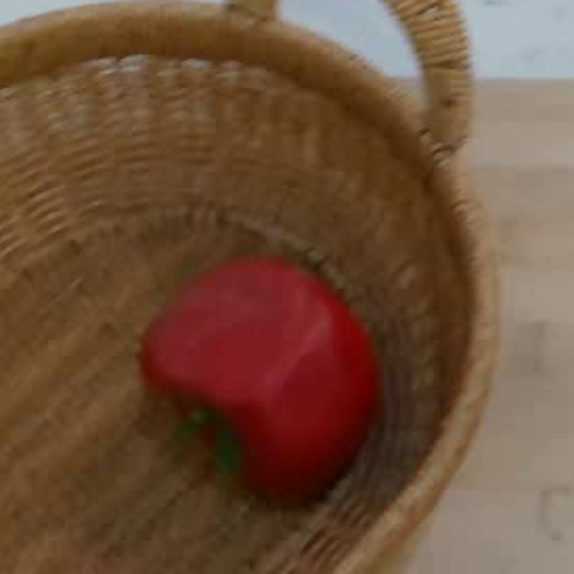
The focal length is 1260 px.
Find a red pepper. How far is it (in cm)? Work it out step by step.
Position in the image: (258, 348)
Opposite edges: (189, 284), (354, 453)
Size in pixels = √((354 − 189)² + (453 − 284)²) = 236 px
Real size ≈ 8.0 cm
Distance from the camera = focal length × real size ÷ size in pixels = 1260 × 8.0 ÷ 236 = 42.7 cm
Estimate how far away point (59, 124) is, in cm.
50.6
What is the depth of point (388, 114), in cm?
44.9
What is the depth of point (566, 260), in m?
0.498
